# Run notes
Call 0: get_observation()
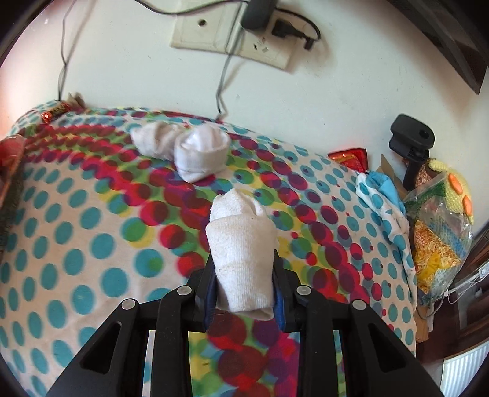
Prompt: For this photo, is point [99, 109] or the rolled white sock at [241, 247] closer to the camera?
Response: The rolled white sock at [241, 247]

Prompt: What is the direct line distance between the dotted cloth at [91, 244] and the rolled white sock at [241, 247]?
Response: 13.3 centimetres

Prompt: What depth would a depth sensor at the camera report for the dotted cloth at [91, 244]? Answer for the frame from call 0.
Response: 12.0 centimetres

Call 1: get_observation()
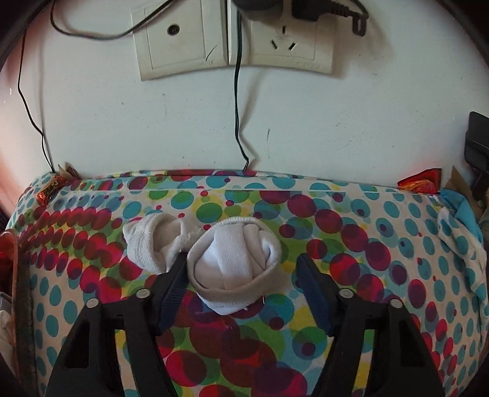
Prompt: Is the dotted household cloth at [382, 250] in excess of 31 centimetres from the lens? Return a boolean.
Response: False

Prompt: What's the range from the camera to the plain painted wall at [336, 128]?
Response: 15.6 centimetres

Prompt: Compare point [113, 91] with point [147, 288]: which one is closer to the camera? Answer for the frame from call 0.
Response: Point [147, 288]

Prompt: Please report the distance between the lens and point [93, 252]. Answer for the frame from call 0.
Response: 11.6 centimetres

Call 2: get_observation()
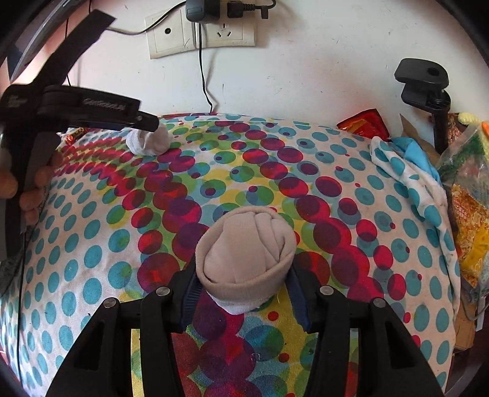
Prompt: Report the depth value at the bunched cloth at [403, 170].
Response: 15.2 centimetres

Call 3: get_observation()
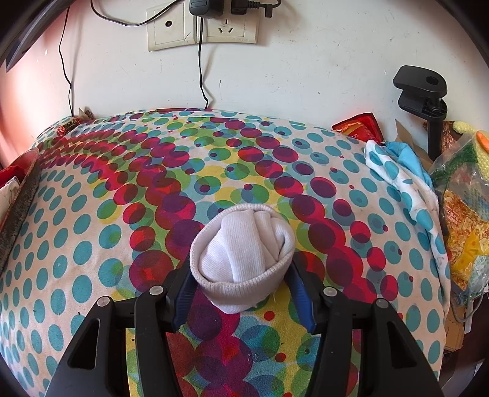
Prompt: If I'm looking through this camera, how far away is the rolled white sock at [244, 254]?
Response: 8.3 centimetres

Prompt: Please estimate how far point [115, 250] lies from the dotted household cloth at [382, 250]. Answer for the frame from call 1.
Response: 25.0 centimetres

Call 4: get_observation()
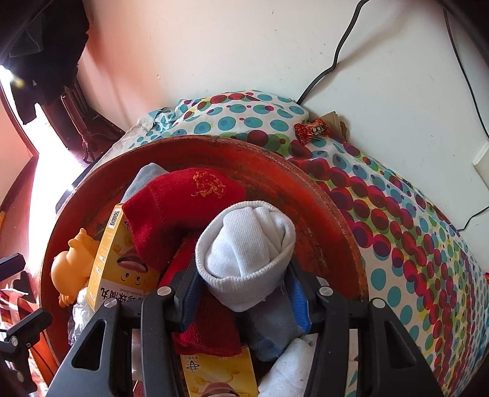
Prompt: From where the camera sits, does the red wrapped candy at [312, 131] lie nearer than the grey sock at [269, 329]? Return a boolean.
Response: False

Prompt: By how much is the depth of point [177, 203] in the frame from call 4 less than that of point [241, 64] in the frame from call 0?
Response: 8.7 centimetres

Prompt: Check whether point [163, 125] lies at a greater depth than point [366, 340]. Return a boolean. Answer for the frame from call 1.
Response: True

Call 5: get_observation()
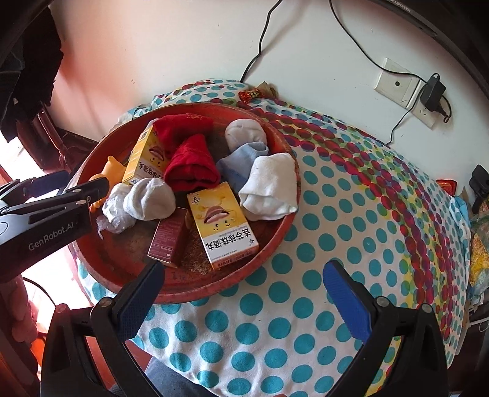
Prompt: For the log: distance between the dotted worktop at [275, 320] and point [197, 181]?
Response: 17.4 centimetres

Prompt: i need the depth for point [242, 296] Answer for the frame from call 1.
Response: 9.2 centimetres

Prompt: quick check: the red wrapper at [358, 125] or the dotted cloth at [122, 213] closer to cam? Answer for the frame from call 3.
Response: The dotted cloth

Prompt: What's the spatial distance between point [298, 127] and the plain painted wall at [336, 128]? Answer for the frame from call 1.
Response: 3.9 centimetres

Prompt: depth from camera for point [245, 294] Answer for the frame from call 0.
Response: 7.5 centimetres

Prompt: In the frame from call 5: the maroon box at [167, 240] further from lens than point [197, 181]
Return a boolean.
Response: False

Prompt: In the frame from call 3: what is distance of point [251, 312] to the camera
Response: 10.4 centimetres

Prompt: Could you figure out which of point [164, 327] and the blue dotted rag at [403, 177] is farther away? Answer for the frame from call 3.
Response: The blue dotted rag at [403, 177]

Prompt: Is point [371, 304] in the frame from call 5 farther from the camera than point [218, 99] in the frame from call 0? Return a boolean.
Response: False

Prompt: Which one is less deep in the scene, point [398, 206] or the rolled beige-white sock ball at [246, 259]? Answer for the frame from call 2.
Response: The rolled beige-white sock ball at [246, 259]

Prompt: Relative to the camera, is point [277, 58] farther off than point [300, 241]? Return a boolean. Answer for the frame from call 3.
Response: True

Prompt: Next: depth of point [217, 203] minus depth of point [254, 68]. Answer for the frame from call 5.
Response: -14.7 centimetres

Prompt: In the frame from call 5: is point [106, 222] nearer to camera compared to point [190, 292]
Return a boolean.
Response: False

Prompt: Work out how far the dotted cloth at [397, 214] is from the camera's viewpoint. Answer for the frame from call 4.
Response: 19.2 centimetres

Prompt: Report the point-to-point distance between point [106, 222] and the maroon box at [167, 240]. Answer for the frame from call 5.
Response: 9.2 centimetres

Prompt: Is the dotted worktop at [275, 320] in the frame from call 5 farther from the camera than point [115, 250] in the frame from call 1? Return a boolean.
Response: True

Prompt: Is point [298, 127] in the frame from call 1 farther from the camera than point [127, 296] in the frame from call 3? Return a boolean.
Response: True

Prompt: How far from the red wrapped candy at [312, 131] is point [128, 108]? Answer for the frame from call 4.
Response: 94.6 centimetres

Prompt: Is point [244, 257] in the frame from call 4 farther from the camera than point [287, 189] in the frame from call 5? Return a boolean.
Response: False

